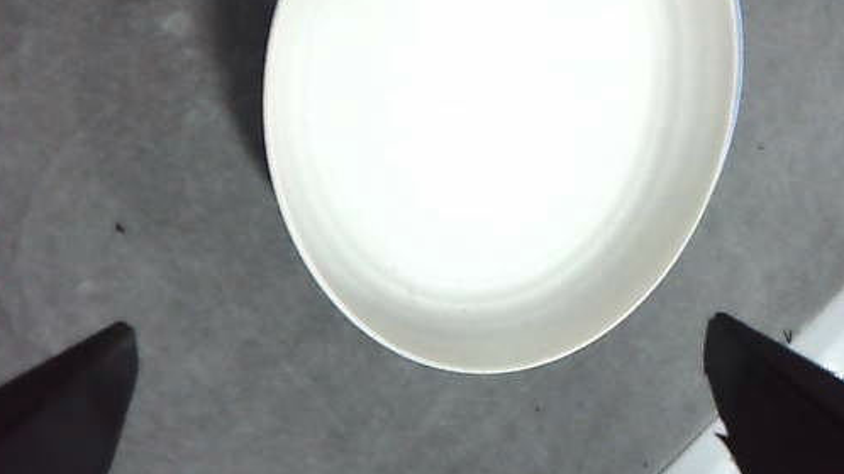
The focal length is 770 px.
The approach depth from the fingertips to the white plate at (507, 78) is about 184 millimeters.
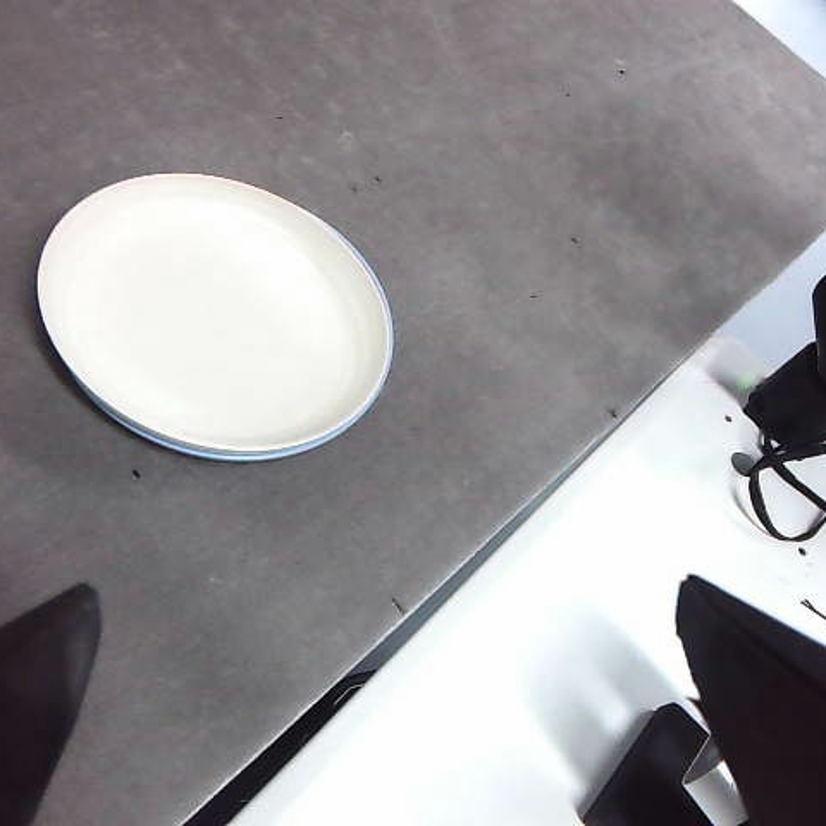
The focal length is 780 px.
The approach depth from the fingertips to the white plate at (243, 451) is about 294 millimeters.
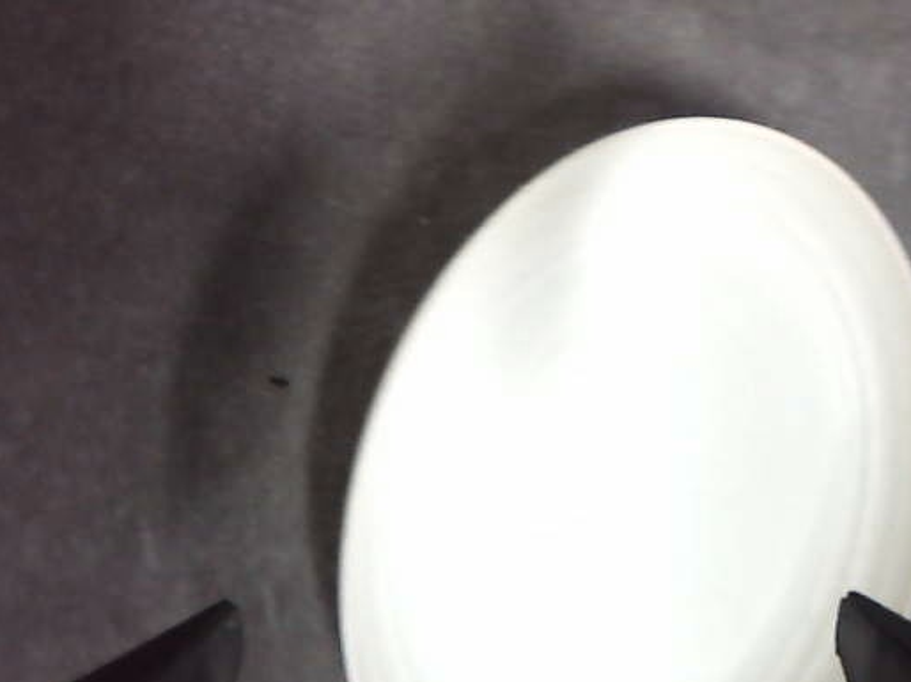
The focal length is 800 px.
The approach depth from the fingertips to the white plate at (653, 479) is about 105 millimeters.
